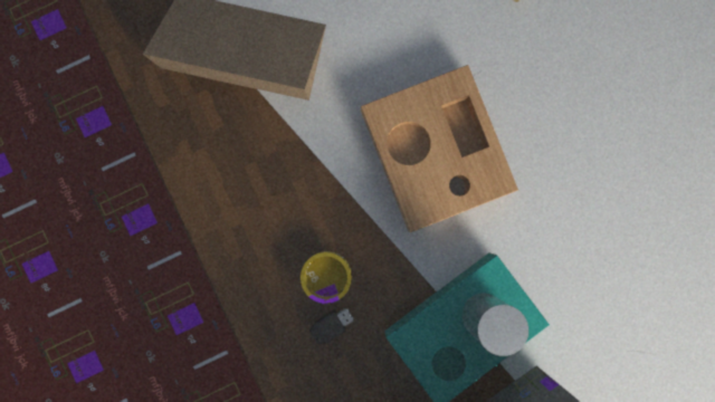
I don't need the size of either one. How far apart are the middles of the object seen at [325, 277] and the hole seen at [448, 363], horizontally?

3.7 inches.

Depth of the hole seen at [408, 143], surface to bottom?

0.3 inches.

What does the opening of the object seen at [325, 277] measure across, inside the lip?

1.1 inches.

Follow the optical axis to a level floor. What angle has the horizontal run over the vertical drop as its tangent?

2°.

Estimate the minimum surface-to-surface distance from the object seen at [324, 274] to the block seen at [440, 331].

1.5 inches.

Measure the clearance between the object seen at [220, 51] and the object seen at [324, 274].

4.0 inches.

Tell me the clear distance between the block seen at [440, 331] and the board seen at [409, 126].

1.3 inches.

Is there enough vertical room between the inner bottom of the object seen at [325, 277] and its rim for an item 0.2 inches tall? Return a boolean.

True

